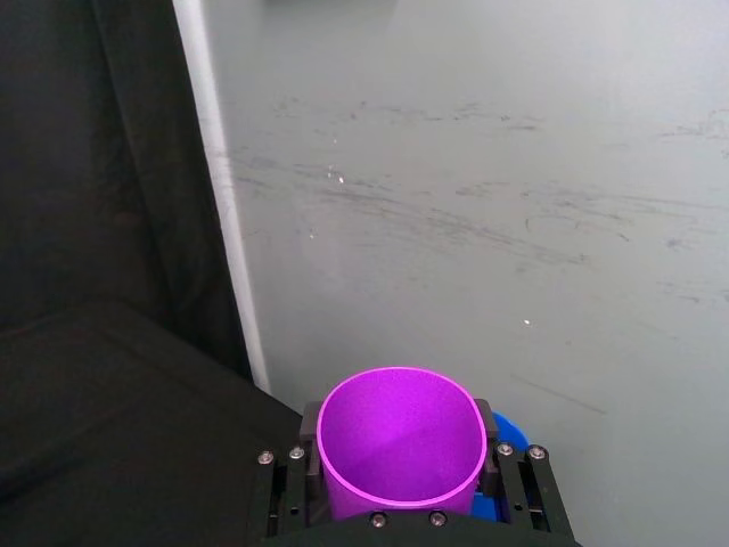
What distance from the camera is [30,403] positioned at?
1.708 feet

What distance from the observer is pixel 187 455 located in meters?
0.45

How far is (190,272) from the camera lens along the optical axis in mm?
885

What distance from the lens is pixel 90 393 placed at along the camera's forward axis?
535mm

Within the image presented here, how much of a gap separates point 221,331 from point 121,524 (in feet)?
2.06

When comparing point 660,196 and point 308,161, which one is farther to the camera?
point 308,161

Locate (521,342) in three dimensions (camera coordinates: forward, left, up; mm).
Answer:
(581, -204, -88)

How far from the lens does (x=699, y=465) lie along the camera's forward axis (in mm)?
482

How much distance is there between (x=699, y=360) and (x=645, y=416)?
0.315 ft

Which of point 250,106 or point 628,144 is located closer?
point 628,144

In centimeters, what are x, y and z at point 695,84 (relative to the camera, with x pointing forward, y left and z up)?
(37.5, -28.0, 16.0)

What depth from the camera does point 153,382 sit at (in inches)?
21.74

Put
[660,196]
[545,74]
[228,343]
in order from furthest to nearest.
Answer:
[228,343]
[545,74]
[660,196]

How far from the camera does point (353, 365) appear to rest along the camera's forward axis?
0.86 metres

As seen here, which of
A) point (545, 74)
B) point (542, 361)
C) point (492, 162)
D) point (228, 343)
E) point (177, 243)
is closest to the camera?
point (545, 74)

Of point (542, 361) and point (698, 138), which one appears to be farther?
point (542, 361)

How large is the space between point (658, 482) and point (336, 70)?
66.7 centimetres

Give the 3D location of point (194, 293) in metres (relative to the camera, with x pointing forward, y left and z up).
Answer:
(0.905, 0.342, -0.039)

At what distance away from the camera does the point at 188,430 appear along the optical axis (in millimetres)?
478

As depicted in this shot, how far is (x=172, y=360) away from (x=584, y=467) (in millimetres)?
561

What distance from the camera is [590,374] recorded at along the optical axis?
1.741 feet

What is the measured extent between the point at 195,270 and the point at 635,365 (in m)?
0.76

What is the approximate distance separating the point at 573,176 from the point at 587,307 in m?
0.15
